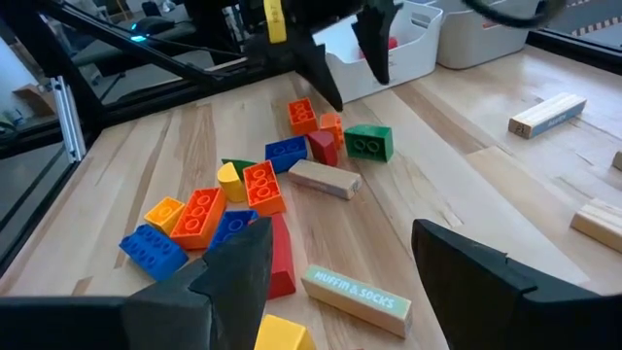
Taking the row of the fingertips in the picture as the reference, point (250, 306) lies below it.
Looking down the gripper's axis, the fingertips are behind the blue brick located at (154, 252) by 14.1 cm.
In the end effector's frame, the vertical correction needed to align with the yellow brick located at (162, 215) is 9.2 cm down.
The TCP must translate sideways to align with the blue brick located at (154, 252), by 15.4 cm left.
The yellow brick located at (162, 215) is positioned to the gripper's left.
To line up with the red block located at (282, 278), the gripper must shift left.
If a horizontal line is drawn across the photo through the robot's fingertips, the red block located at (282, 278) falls below it.
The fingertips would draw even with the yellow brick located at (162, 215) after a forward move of 18.8 cm.
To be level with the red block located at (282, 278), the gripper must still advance 9.2 cm.
